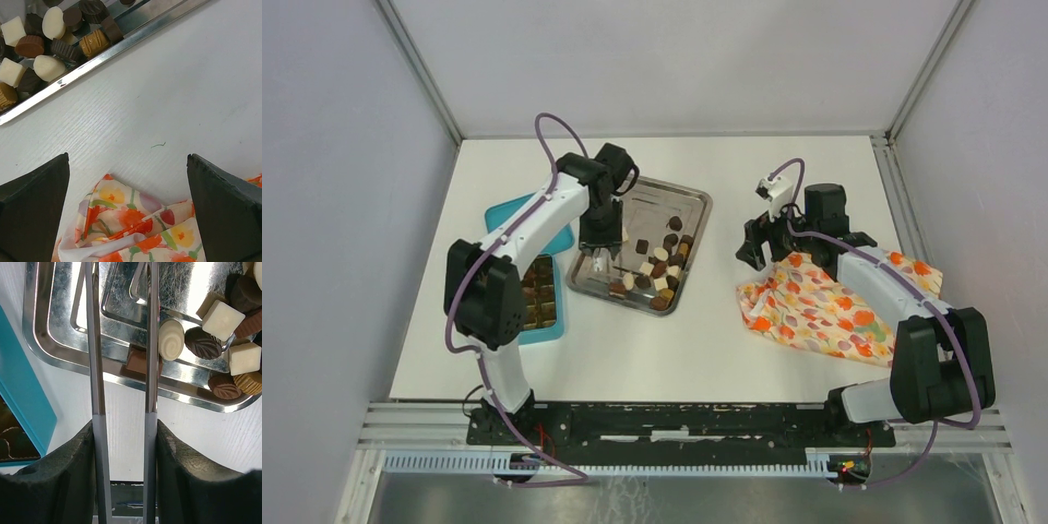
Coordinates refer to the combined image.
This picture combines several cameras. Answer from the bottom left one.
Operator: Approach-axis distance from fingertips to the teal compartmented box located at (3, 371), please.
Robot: roughly 7 cm
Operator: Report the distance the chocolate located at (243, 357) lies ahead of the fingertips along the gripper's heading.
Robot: roughly 9 cm
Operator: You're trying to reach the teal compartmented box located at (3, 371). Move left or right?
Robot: left
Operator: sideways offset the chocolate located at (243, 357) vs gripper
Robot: 11 cm right
